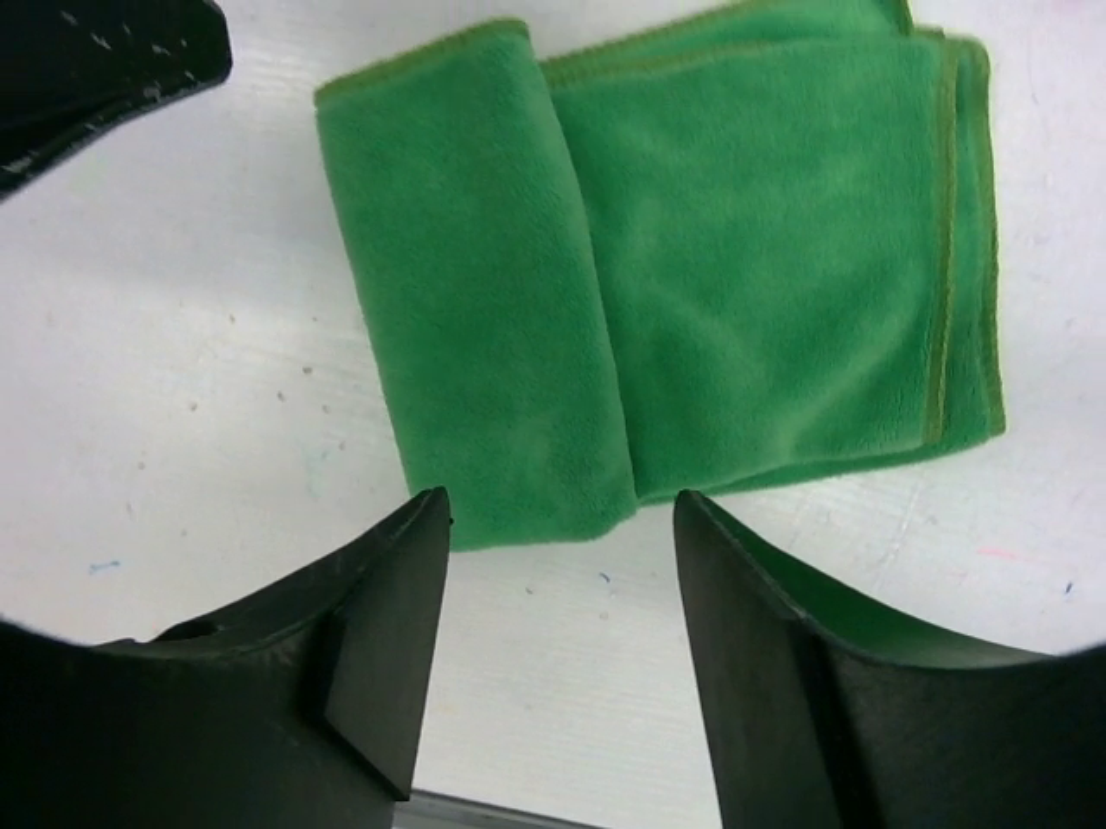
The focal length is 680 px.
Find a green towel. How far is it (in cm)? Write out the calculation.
Position in the image: (674, 263)
Endpoints: (369, 320), (988, 174)
Size in the image = √((988 − 369)² + (320 − 174)²) = 636 px
Physical size ≈ 20.1 cm
Depth = focal length × physical size ÷ size in the image = 680 × 20.1 ÷ 636 = 21.5 cm
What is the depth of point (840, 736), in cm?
6.1
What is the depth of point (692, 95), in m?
0.206
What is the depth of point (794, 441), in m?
0.229
